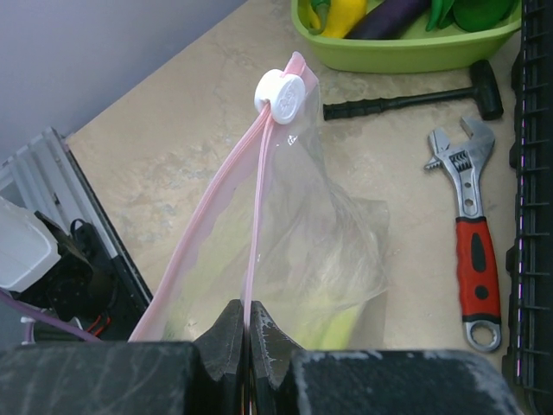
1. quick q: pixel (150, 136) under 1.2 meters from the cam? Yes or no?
yes
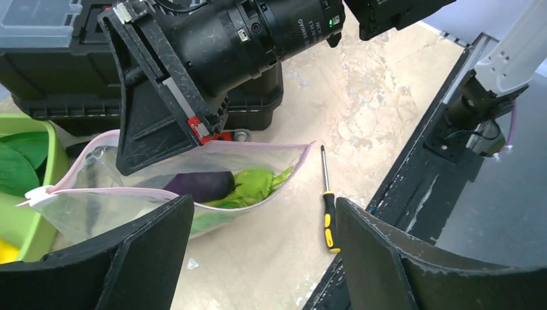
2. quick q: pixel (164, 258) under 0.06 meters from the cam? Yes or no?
no
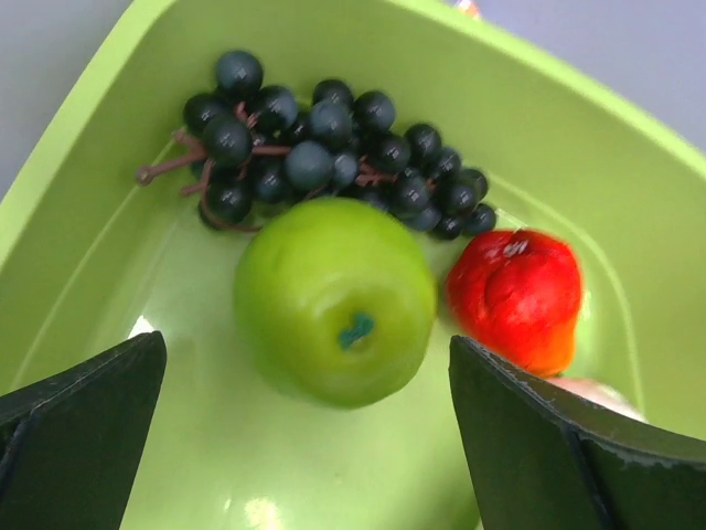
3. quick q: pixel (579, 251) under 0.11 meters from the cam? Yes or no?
no
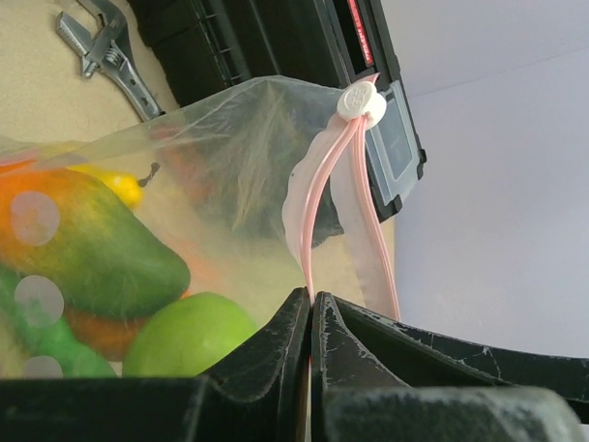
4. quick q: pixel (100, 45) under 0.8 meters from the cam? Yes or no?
yes
